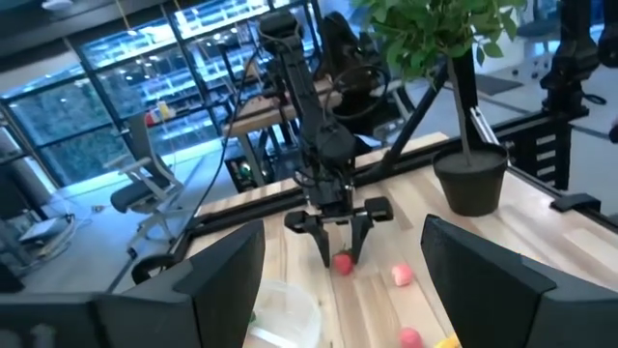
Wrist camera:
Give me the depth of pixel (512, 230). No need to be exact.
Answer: 0.5 m
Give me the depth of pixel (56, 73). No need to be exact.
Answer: 4.1 m
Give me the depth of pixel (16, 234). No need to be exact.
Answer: 3.4 m
